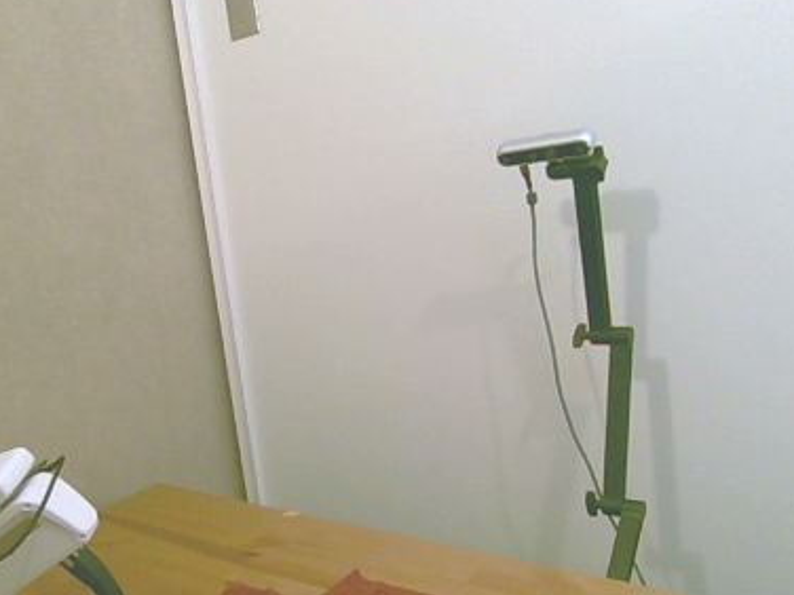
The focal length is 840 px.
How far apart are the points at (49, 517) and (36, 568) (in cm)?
6.6
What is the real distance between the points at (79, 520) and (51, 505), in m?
0.029
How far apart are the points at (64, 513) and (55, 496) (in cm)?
1.8
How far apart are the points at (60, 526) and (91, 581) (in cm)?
7.0
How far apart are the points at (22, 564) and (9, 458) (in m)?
0.103
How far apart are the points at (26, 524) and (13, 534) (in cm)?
2.0
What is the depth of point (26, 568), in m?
0.783
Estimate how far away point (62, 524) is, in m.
0.750
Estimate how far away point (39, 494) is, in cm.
74.3
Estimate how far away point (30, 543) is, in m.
0.768
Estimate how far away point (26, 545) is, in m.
0.770
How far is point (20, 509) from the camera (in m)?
0.748
